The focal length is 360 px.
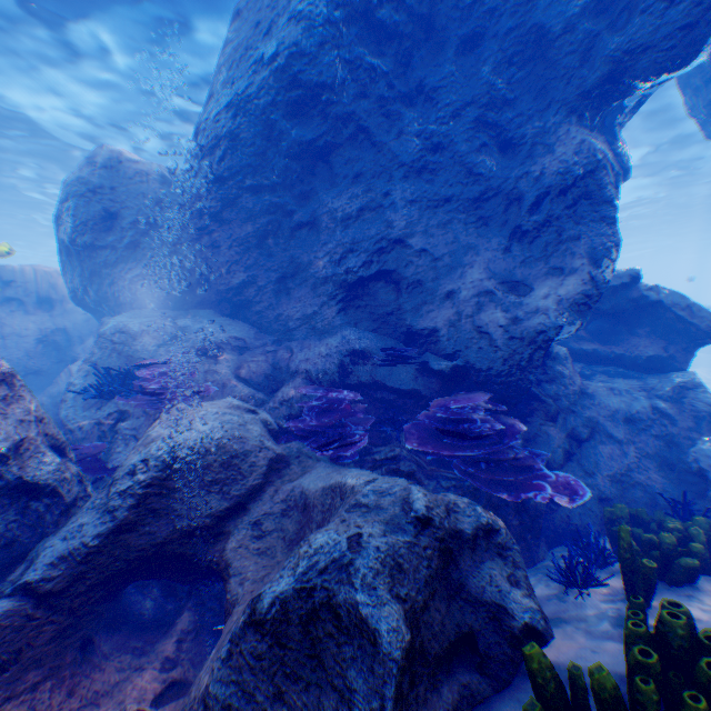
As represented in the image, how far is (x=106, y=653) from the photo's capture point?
3.86 m

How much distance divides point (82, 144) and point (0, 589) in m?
19.3

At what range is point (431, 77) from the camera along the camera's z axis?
21.9 ft

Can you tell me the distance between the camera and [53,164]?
17625 mm

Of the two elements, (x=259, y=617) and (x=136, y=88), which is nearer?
(x=259, y=617)

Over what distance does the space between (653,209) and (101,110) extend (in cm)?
3752

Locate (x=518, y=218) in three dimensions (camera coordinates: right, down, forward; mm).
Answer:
(3053, -2573, 6668)

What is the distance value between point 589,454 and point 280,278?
22.5 ft

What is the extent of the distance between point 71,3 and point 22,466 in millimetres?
12058

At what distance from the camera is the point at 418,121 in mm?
6852

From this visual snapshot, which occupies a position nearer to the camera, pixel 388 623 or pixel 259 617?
pixel 388 623

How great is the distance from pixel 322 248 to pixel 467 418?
4.32m

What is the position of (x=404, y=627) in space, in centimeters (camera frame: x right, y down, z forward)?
(32, 174, 228)

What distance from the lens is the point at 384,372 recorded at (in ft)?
21.9

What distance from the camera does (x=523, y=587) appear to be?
323 cm

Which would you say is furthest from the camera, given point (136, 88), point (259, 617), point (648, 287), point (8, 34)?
point (136, 88)

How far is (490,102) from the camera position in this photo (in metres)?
6.71

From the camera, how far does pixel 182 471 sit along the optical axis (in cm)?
385

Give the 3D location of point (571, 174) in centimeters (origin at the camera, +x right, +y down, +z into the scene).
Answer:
(374, -312, 615)

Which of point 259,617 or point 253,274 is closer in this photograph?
point 259,617

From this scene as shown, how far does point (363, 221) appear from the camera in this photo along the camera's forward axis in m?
6.96

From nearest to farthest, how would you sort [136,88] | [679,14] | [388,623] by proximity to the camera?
[388,623] < [679,14] < [136,88]

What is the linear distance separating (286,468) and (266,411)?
3.89 ft
